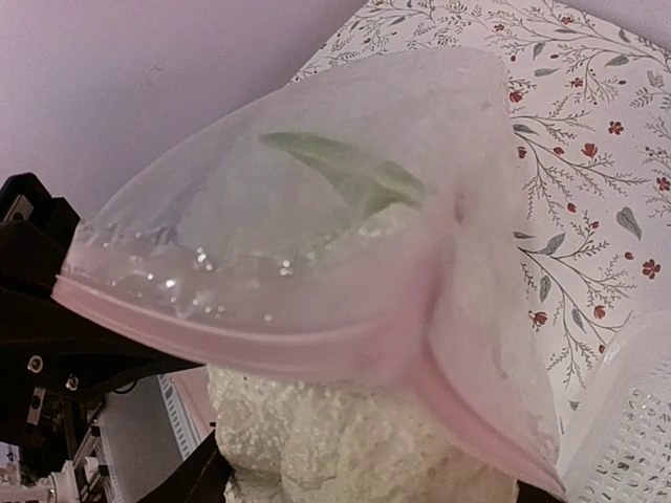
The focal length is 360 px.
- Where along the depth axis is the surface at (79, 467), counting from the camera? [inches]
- 28.8 inches
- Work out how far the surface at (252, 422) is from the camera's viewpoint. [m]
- 0.075 meters
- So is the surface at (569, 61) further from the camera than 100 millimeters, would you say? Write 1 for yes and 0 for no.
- 1
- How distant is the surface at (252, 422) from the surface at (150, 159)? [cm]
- 68.0 centimeters
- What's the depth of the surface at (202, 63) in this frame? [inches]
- 21.7 inches
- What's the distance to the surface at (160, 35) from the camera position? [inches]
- 18.9 inches
